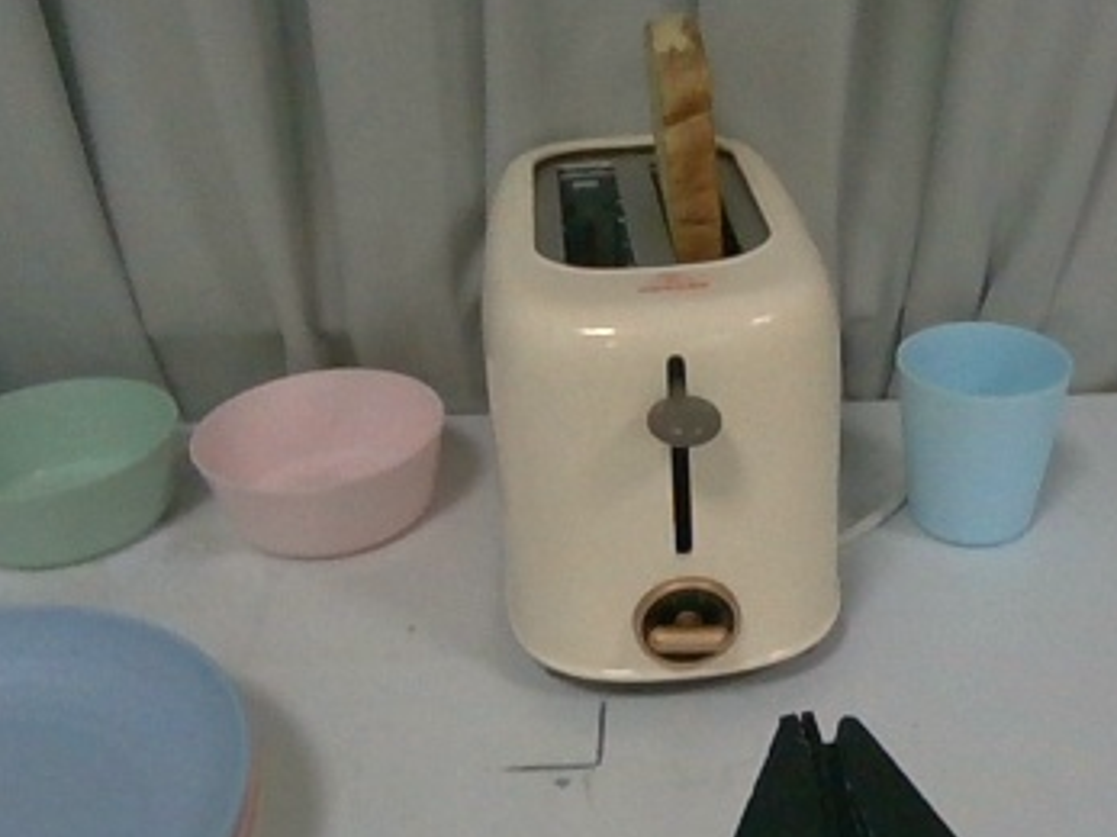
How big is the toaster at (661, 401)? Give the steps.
Real span: about 19.6 cm
Edge pixels: (661, 201), (661, 680)
Span in the image = 680 - 201 = 479 px
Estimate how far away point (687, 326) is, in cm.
43.3
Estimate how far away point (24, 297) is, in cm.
65.0
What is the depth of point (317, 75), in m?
0.595
